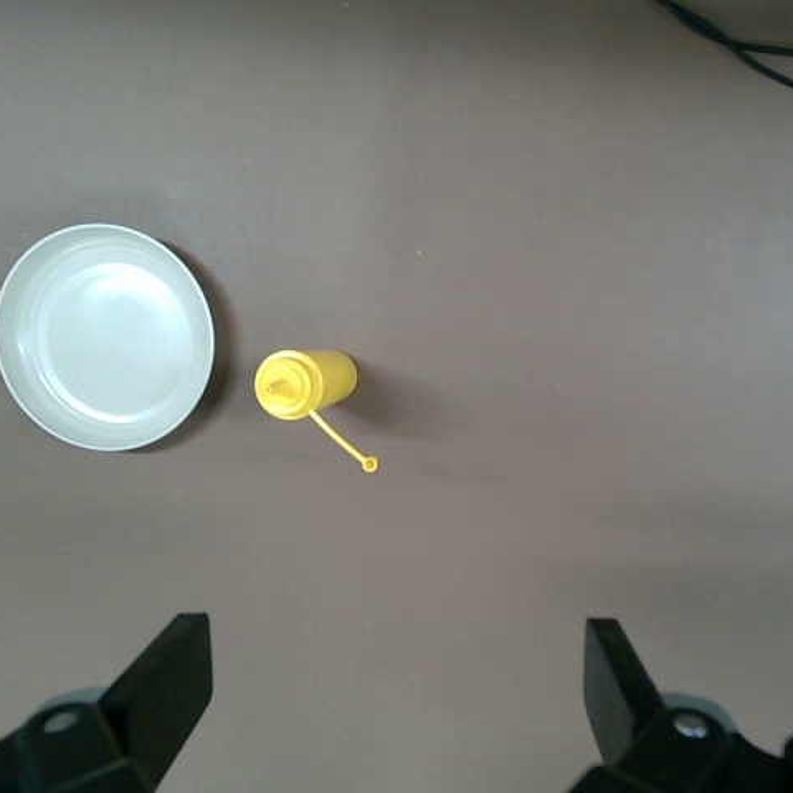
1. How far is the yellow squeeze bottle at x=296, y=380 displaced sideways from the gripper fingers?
Left: 8.4 centimeters
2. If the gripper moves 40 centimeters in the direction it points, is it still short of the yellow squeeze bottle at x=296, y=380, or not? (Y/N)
N
